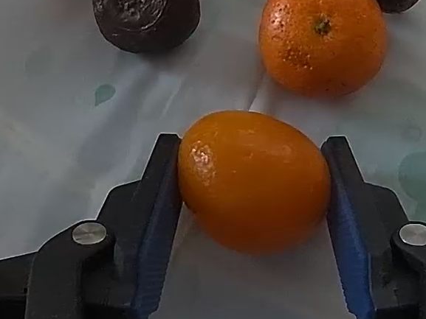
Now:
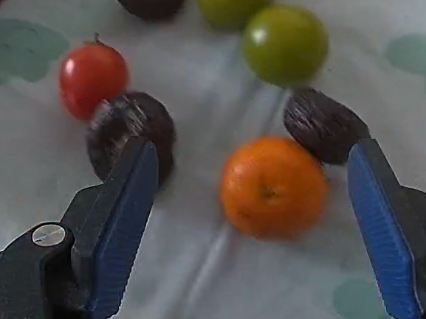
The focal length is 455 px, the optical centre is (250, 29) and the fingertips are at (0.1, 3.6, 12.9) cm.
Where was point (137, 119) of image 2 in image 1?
out of view
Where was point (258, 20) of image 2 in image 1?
out of view
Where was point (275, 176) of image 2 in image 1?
[329, 5]
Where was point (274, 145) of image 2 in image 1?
out of view
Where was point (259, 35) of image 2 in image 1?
out of view
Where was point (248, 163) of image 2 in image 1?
out of view
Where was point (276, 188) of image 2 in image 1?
[332, 19]
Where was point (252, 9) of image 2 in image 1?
out of view
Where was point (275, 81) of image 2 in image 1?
out of view
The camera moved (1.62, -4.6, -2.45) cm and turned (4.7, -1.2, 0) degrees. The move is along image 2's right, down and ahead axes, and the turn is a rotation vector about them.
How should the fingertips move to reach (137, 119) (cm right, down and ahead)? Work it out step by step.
In image 1: out of view, so can't triangulate
Estimated depth ≈ 16.6 cm
Right of the camera ≈ -4.3 cm
Down from the camera ≈ 3.4 cm
From the fingertips = (right, down, depth) - fingertips = (-4.3, 3.4, 16.6) - (0.1, 3.6, 12.9) = (-4.4, -0.2, 3.7) cm
Between the fingers? no
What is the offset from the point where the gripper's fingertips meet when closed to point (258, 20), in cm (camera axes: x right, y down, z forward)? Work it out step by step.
In image 1: out of view, so can't triangulate
Estimated depth ≈ 19.1 cm
Right of the camera = (x - centre x) * depth / focal length = (258 - 250) * 19.1 / 455 = 0.3 cm
Down from the camera = (y - centre y) * depth / focal length = (20 - 29) * 19.1 / 455 = -0.4 cm
From the fingertips = (right, down, depth) - fingertips = (0.3, -0.4, 19.1) - (0.1, 3.6, 12.9) = (0.2, -4.0, 6.2) cm
Between the fingers? no
